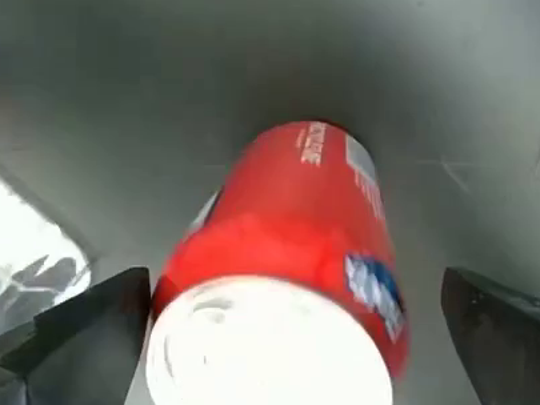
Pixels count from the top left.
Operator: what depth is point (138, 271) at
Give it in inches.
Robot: approximately 3.9 inches
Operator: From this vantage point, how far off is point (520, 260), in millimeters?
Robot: approximately 203 millimeters
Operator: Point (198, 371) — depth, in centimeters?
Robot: approximately 9.4 centimeters
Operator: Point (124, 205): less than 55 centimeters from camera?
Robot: yes
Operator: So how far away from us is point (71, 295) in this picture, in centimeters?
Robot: approximately 25.2 centimeters
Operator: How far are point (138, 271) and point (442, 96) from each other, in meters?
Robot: approximately 0.143 meters
